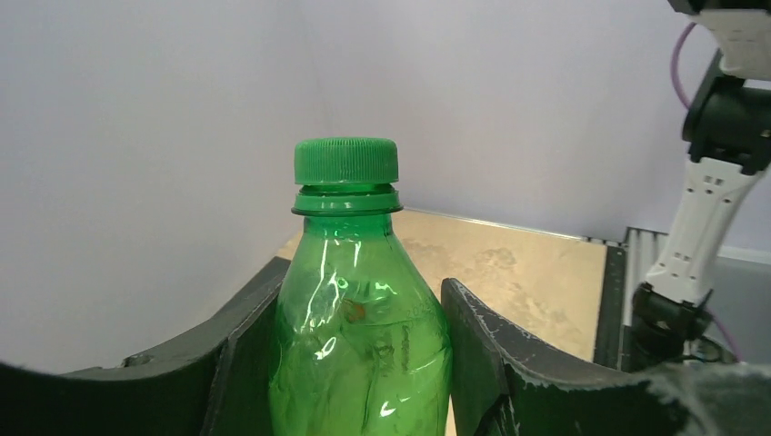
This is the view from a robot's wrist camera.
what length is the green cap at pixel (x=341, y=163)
The object referred to as the green cap at pixel (x=341, y=163) is roughly 2.8 centimeters long.
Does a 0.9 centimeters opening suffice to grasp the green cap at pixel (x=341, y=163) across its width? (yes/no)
no
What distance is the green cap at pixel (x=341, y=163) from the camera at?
By my estimate, the green cap at pixel (x=341, y=163) is 10.2 centimeters from the camera.
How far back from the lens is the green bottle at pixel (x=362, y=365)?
The image puts the green bottle at pixel (x=362, y=365) at a depth of 9.7 centimeters.
